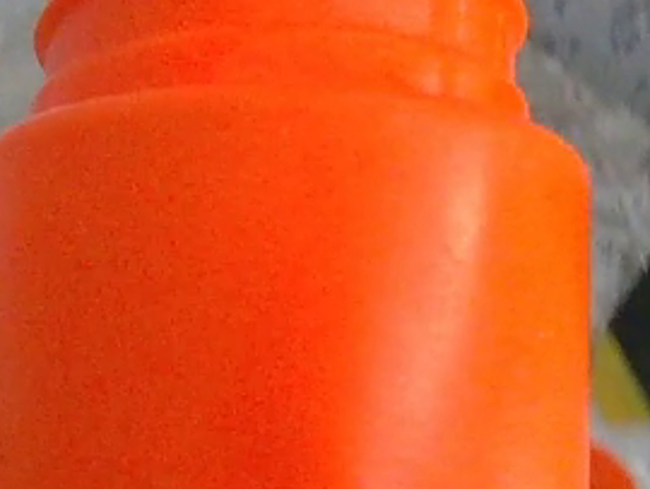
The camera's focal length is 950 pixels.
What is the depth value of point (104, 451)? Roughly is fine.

2 inches

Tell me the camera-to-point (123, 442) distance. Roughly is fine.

2 inches

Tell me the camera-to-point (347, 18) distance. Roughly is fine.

3 inches

